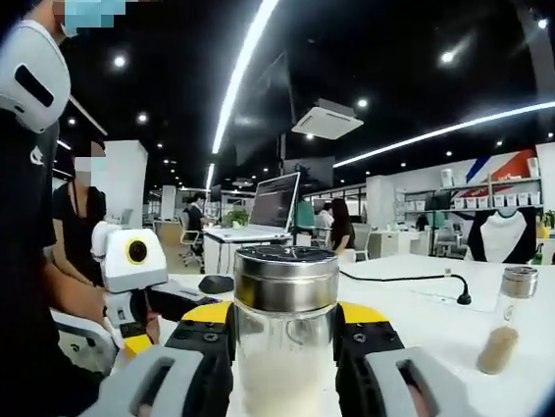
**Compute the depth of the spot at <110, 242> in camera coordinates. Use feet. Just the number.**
0.5

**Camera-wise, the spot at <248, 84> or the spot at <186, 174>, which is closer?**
spot at <248, 84>

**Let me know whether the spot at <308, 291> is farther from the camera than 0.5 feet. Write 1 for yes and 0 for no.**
0

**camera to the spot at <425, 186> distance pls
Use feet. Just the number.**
14.4

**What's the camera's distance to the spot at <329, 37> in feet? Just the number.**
5.7

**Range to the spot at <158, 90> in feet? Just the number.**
8.6

